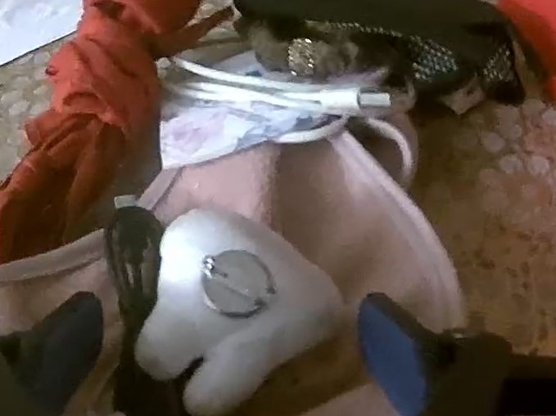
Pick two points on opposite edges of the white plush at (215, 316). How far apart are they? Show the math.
Actual size: about 4.8 cm
Edges: (158, 378), (286, 241)
Size in the image = sqrt((286 - 158)^2 + (378 - 241)^2) = 187 px
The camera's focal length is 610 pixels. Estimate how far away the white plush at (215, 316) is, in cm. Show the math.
Distance from the camera = focal length * actual size / size in the image = 610 * 4.8 / 187 = 15.7 cm
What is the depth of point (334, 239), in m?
0.194
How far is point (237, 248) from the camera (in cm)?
15.2
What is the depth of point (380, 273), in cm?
17.8
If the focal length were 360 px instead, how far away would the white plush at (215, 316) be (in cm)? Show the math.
Distance from the camera = focal length * actual size / size in the image = 360 * 4.8 / 187 = 9.2 cm
